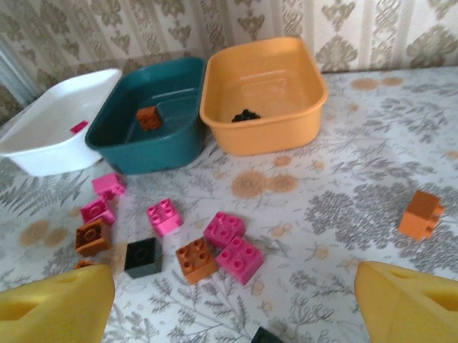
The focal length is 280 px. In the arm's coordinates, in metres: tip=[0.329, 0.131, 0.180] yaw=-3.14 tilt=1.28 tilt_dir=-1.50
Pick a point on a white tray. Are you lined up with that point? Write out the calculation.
White tray: pixel (43, 157)
Where the gripper would land, going straight down: below the image
Error right in the image ≈ -0.307 m
Error up in the image ≈ 0.273 m
Image right, in the arm's axes = (cos(yaw), sin(yaw)) = (cos(-3.14), sin(-3.14)) = (-1.000, -0.002)
Image up, in the arm's axes = (-sin(yaw), cos(yaw)) = (0.002, -1.000)
Move = error right * image right + error up * image up = -0.307 * (-1.000, -0.002) + 0.273 * (0.002, -1.000) = (0.308, -0.272) m
New position = tip + move = (0.329, 0.131) + (0.308, -0.272) = (0.637, -0.141) m
Distance to move = sqrt(0.308^2 + (-0.272)^2) = 0.411 m
Lined up (within 0.02 m)? 0.411 >= 0.02, so no
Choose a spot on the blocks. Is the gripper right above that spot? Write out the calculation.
Blocks: pixel (239, 259)
Where the gripper would land, going straight down: below the image
Error right in the image ≈ -0.025 m
Error up in the image ≈ 0.090 m
Image right, in the arm's axes = (cos(yaw), sin(yaw)) = (cos(-3.14), sin(-3.14)) = (-1.000, -0.002)
Image up, in the arm's axes = (-sin(yaw), cos(yaw)) = (0.002, -1.000)
Move = error right * image right + error up * image up = -0.025 * (-1.000, -0.002) + 0.090 * (0.002, -1.000) = (0.025, -0.090) m
New position = tip + move = (0.329, 0.131) + (0.025, -0.090) = (0.354, 0.041) m
Distance to move = sqrt(0.025^2 + (-0.090)^2) = 0.093 m
Lined up (within 0.02 m)? 0.093 >= 0.02, so no
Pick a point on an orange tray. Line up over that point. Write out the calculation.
Orange tray: pixel (265, 136)
Where the gripper would land, going straight down: below the image
Error right in the image ≈ 0.017 m
Error up in the image ≈ 0.241 m
Image right, in the arm's axes = (cos(yaw), sin(yaw)) = (cos(-3.14), sin(-3.14)) = (-1.000, -0.002)
Image up, in the arm's axes = (-sin(yaw), cos(yaw)) = (0.002, -1.000)
Move = error right * image right + error up * image up = 0.017 * (-1.000, -0.002) + 0.241 * (0.002, -1.000) = (-0.017, -0.241) m
New position = tip + move = (0.329, 0.131) + (-0.017, -0.241) = (0.312, -0.110) m
Distance to move = sqrt((-0.017)^2 + (-0.241)^2) = 0.242 m
Lined up before moving (within 0.02 m)? 0.242 >= 0.02, so no
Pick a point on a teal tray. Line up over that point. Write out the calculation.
Teal tray: pixel (157, 153)
Where the gripper would land, going straight down: below the image
Error right in the image ≈ -0.122 m
Error up in the image ≈ 0.239 m
Image right, in the arm's axes = (cos(yaw), sin(yaw)) = (cos(-3.14), sin(-3.14)) = (-1.000, -0.002)
Image up, in the arm's axes = (-sin(yaw), cos(yaw)) = (0.002, -1.000)
Move = error right * image right + error up * image up = -0.122 * (-1.000, -0.002) + 0.239 * (0.002, -1.000) = (0.122, -0.239) m
New position = tip + move = (0.329, 0.131) + (0.122, -0.239) = (0.451, -0.108) m
Distance to move = sqrt(0.122^2 + (-0.239)^2) = 0.268 m
Lined up before moving (within 0.02 m)? 0.268 >= 0.02, so no
